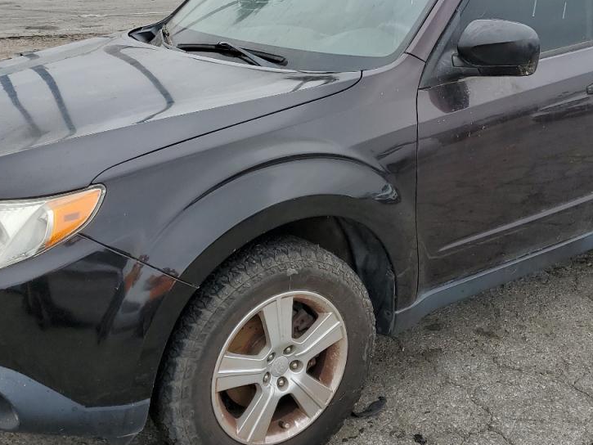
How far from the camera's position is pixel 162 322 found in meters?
2.27

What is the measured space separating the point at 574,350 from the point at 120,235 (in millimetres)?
2091

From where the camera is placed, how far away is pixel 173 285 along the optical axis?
2250 millimetres

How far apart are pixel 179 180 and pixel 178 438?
755 millimetres

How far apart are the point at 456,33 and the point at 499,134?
1.27 ft

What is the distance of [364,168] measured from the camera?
2.60 metres

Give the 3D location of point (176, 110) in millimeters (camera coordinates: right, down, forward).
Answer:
(-359, -334, 2474)

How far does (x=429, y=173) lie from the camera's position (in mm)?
2775

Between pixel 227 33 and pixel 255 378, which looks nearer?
pixel 255 378

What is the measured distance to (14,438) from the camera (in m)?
2.88

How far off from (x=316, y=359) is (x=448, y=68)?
107 centimetres

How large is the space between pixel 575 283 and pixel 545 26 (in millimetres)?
1461

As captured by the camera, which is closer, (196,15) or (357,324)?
(357,324)

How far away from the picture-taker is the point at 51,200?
2.17m

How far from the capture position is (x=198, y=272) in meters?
2.29

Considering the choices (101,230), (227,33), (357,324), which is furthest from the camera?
(227,33)

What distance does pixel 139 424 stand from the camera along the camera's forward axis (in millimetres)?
2374

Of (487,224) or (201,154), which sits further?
(487,224)

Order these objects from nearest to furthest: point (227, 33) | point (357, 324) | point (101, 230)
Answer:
point (101, 230) → point (357, 324) → point (227, 33)

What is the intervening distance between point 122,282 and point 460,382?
5.10ft

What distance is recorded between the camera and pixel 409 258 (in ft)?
9.29

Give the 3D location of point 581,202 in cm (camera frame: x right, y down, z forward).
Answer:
(115, -8, 332)

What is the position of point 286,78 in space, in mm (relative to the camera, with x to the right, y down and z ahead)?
(-33, -481, 2742)
